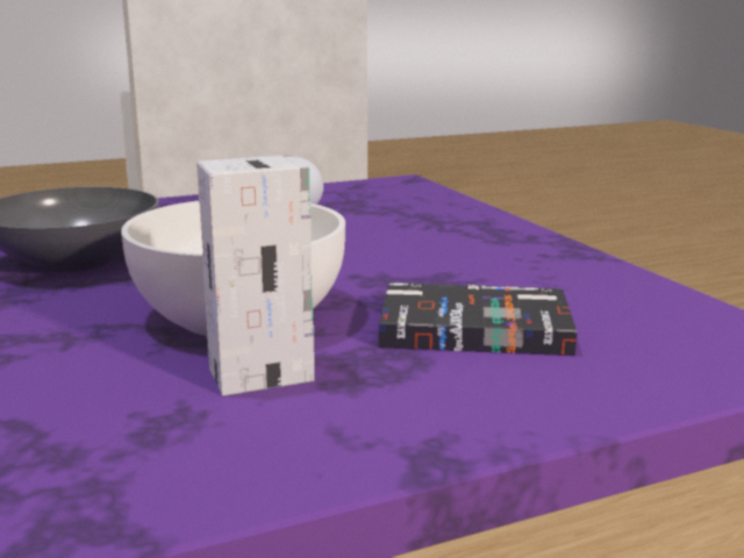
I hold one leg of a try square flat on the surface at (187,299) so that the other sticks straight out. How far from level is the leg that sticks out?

approximately 18 degrees

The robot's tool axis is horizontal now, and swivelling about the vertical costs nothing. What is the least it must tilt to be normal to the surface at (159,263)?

approximately 2 degrees

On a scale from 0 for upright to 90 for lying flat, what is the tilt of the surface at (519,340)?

approximately 0 degrees

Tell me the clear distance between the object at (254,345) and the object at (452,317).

approximately 4.6 centimetres

